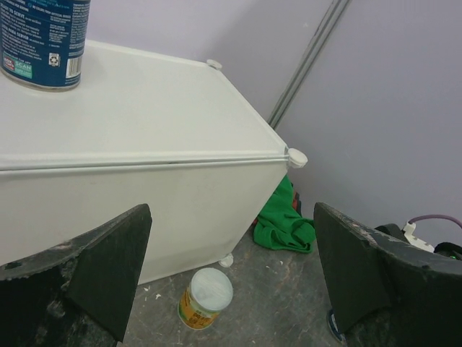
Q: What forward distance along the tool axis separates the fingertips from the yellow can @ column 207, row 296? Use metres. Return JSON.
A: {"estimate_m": 0.059}
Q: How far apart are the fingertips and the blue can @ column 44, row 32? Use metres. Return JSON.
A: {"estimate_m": 0.292}
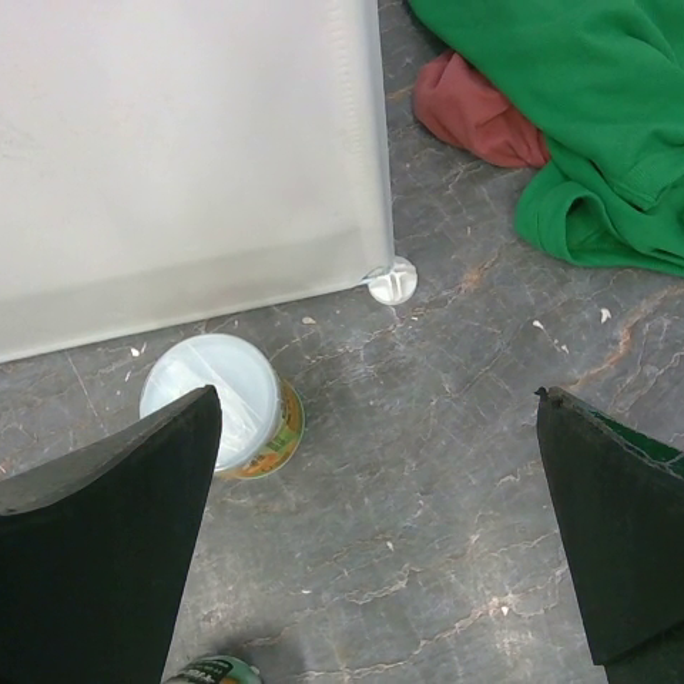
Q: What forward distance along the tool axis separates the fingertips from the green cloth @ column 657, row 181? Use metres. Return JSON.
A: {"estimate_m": 0.215}
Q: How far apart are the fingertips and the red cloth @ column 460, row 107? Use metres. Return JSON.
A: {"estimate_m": 0.310}
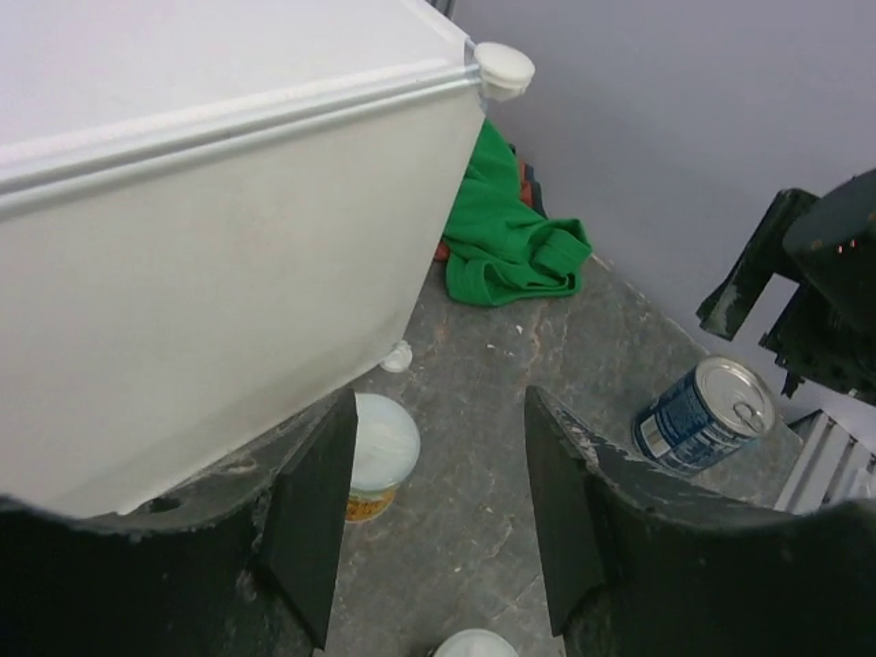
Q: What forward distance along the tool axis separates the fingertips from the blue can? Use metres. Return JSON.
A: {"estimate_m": 0.164}
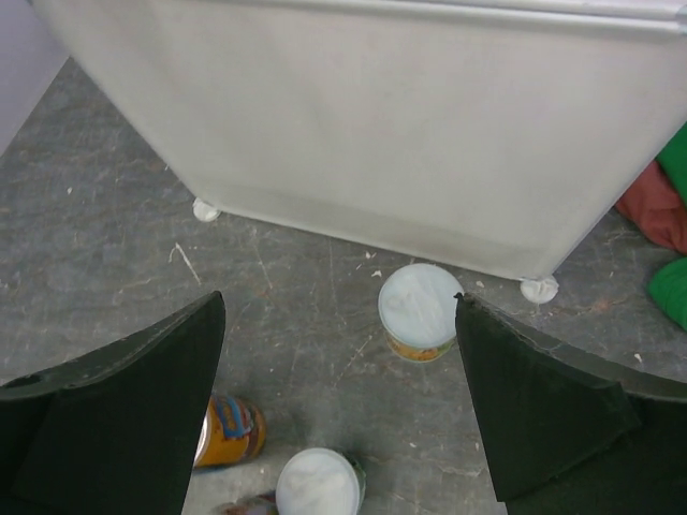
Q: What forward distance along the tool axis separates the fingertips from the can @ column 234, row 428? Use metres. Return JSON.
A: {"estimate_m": 0.028}
